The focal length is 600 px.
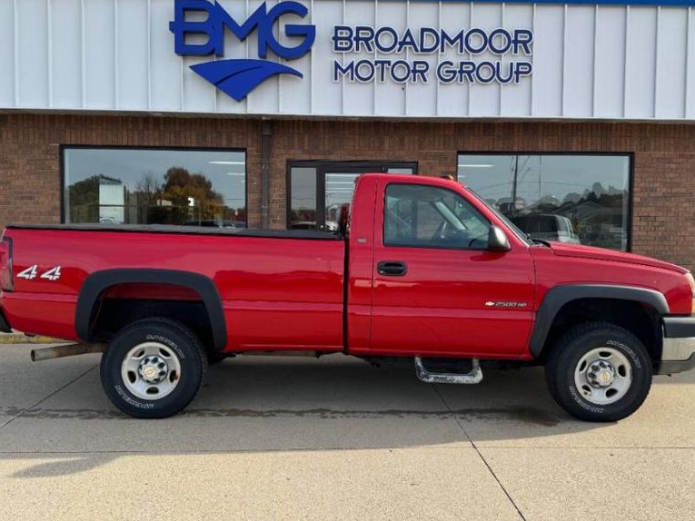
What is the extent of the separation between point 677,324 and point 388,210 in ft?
8.15

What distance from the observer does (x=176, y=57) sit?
8405 millimetres

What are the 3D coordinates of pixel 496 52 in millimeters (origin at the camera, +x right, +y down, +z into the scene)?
(2138, -2993, 8561)

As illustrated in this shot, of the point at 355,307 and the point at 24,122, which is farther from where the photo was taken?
the point at 24,122

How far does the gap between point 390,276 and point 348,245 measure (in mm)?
417

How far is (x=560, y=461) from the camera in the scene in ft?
13.7

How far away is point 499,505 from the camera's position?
3542 mm

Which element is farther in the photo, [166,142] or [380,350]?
[166,142]

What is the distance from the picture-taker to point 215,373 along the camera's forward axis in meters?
6.49

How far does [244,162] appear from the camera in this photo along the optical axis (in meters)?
9.30

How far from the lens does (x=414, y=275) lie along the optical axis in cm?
478

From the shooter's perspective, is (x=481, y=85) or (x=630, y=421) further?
(x=481, y=85)

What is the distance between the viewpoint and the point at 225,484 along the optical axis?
3771 millimetres

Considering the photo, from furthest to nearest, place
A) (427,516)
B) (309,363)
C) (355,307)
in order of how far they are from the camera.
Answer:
(309,363)
(355,307)
(427,516)

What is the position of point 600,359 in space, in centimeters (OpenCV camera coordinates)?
(205, 81, 489)

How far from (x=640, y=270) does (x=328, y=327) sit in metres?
2.57

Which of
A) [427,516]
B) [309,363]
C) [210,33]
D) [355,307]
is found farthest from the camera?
[210,33]

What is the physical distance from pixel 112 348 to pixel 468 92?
609 centimetres

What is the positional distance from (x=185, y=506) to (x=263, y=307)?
1730 mm

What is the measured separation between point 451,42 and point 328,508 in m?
6.97

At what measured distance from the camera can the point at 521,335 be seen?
485 cm

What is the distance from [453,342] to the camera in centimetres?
489

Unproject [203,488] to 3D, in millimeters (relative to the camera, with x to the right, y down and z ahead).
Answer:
(-878, 1397, 3709)
